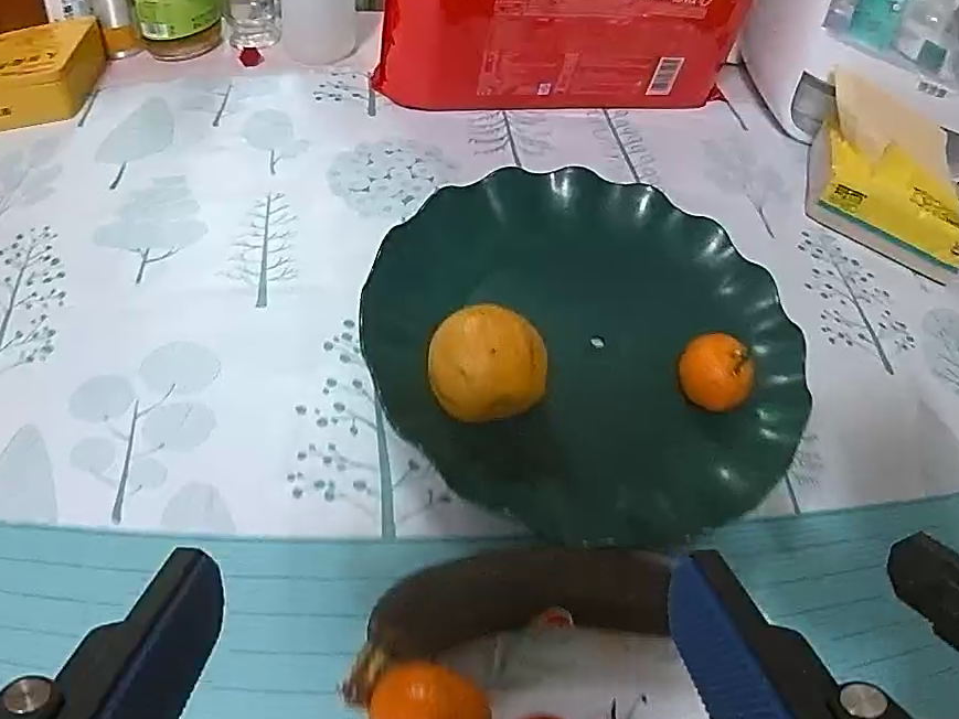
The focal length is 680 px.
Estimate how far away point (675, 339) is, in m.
0.361
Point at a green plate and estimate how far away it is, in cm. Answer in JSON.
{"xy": [609, 268], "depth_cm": 38.8}
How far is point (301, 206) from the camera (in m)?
0.409
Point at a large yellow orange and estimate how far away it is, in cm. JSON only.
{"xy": [487, 353], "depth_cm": 29.2}
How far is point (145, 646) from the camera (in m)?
0.082
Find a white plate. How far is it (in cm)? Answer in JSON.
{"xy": [585, 676], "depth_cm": 26.4}
